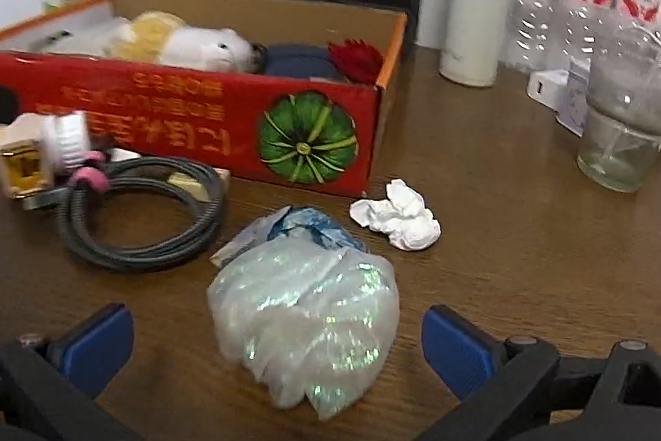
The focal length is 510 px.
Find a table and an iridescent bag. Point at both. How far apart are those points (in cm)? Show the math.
Table: at (550, 279), depth ≈ 24.2 cm
Iridescent bag: at (312, 313), depth ≈ 15.4 cm
Difference across the image ≈ 13.6 cm
Depth difference = 24.2 - 15.4 = 8.8 cm
Total distance = sqrt(difference across the image^2 + depth difference^2) = sqrt(13.6^2 + 8.8^2) = 16.2 cm
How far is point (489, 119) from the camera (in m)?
0.42
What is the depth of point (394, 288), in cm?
16.7
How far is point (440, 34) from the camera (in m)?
0.62
